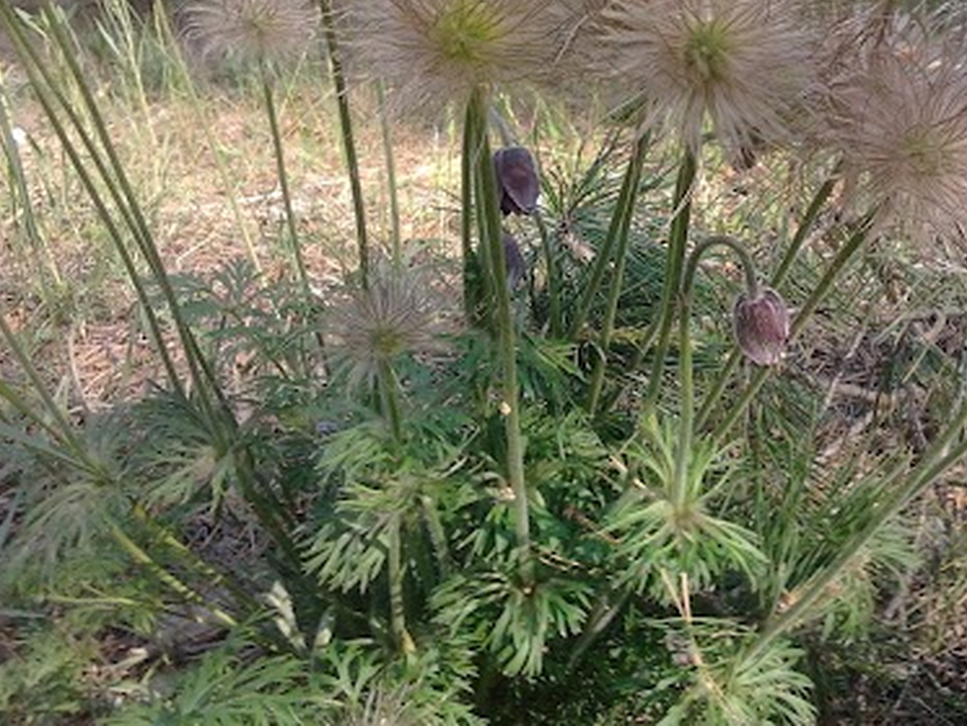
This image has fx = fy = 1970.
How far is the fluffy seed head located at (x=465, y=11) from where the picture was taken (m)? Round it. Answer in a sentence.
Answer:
The camera's distance to the fluffy seed head located at (x=465, y=11) comes out to 0.51 metres.
